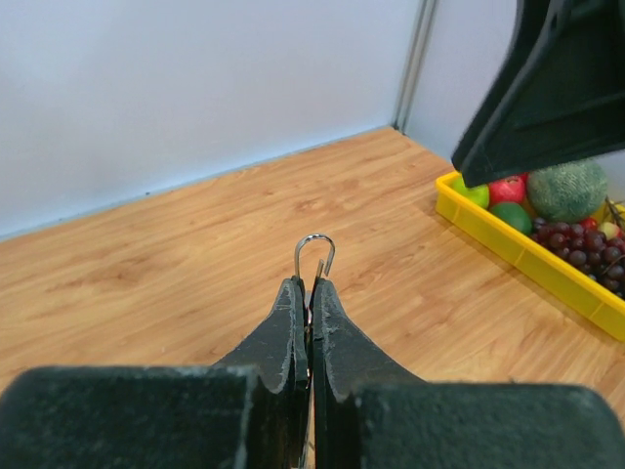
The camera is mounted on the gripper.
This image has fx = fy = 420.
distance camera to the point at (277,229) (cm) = 68
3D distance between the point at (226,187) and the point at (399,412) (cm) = 75
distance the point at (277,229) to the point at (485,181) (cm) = 49
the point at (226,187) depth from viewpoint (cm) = 75
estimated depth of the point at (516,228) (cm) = 66
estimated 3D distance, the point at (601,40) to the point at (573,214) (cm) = 58
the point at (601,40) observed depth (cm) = 18
